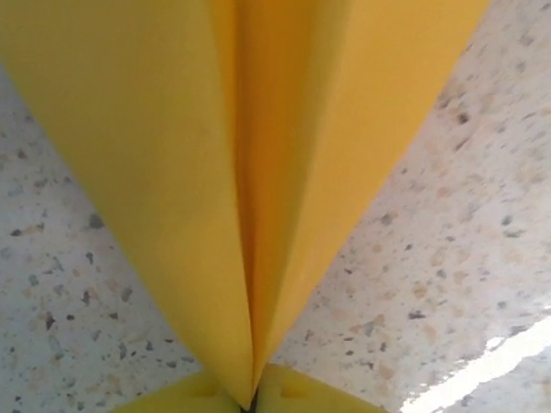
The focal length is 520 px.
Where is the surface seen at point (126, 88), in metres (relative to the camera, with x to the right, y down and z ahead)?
(-0.023, -0.018, 0.077)

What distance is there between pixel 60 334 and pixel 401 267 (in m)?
0.071

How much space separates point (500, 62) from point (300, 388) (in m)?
0.076

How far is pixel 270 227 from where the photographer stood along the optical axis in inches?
3.13

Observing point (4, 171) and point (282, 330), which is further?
point (4, 171)

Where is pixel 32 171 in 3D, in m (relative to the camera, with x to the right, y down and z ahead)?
(-0.050, -0.007, 0.105)

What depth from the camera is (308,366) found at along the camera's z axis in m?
0.105

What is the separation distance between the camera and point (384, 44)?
8.1cm

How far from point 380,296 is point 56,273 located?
66 mm

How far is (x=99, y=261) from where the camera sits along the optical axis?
4.13 inches

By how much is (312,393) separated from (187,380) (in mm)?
19

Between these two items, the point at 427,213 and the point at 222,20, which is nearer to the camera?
the point at 222,20

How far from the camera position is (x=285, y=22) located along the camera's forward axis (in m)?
0.082

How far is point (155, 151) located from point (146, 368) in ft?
0.165

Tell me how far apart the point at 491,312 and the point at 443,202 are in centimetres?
2.4

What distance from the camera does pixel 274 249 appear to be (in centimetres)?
7.9

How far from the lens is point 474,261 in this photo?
0.106 metres

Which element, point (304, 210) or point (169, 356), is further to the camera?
point (169, 356)

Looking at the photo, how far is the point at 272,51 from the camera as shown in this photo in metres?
0.083

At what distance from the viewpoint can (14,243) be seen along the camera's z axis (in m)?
0.105

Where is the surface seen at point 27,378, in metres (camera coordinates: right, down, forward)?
(-0.051, 0.036, 0.104)
